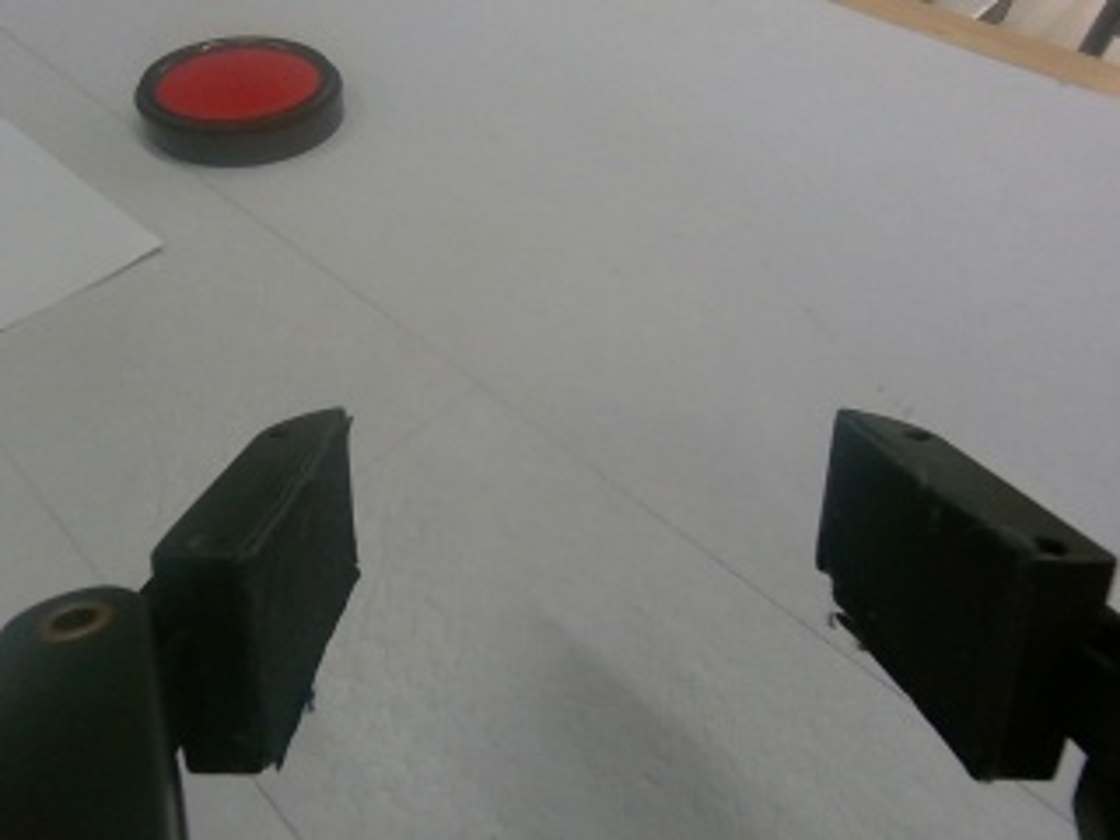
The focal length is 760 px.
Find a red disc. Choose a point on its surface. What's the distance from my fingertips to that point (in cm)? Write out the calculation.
Where the fingertips would meet: at (580, 463), depth ≈ 11.2 cm
Red disc: at (239, 82), depth ≈ 26.3 cm
Forward = object depth - fingertip depth = 26.3 - 11.2 = 15.1 cm
Right of the fingertips ≈ -10.6 cm
Down from the fingertips ≈ -12.4 cm
Total distance = sqrt(forward^2 + right^2 + down^2) = sqrt(15.1^2 + (-10.6)^2 + (-12.4)^2) = 22.2 cm
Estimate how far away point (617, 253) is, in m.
0.227
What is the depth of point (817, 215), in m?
0.245
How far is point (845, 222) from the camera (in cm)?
24.4
